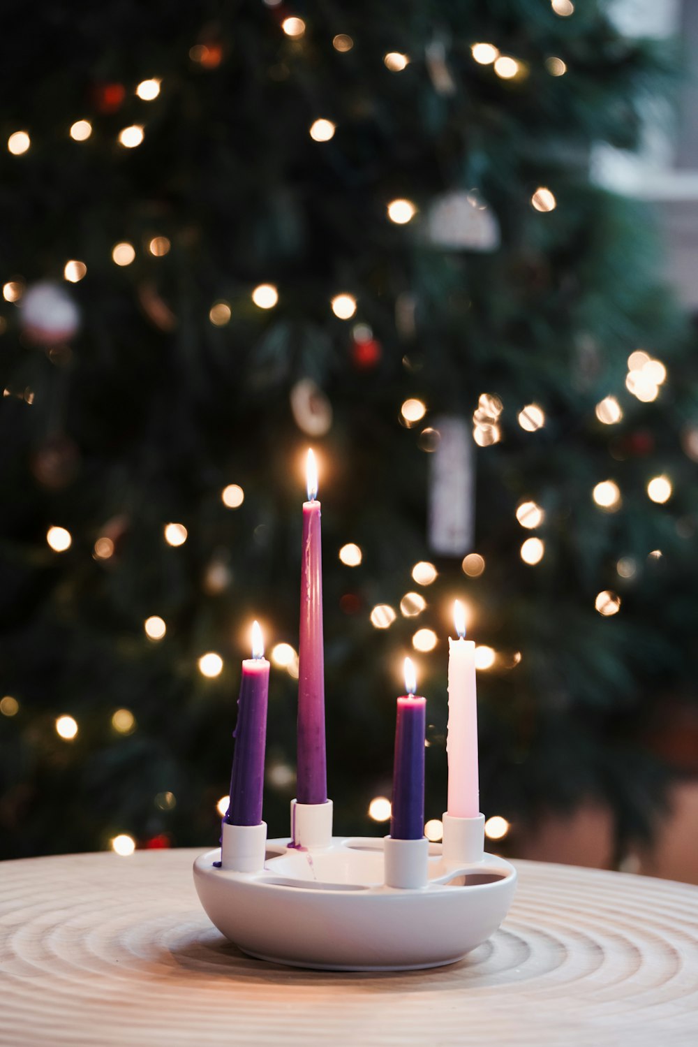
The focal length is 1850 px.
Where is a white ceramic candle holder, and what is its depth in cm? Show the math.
Position in the image: (357, 904)
Endpoints: (203, 904), (507, 906)
Apparent size = sqrt((507 - 203)^2 + (906 - 904)^2) = 304 px
True size ≈ 21.1 cm
Distance from the camera = focal length * true size / apparent size = 1850 * 21.1 / 304 = 128.4 cm
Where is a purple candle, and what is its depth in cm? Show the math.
Position in the image: (312, 654)
Endpoints: (312, 453), (312, 802)
Apparent size = 802 - 453 = 349 px
True size ≈ 26.4 cm
Distance from the camera = focal length * true size / apparent size = 1850 * 26.4 / 349 = 139.9 cm
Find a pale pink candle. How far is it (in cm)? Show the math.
Position in the image: (461, 723)
Endpoints: (458, 600), (463, 816)
Apparent size = sqrt((463 - 458)^2 + (816 - 600)^2) = 216 px
True size ≈ 16.1 cm
Distance from the camera = focal length * true size / apparent size = 1850 * 16.1 / 216 = 137.9 cm
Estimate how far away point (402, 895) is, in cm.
125.8
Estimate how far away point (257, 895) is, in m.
1.276
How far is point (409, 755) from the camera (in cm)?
127.1
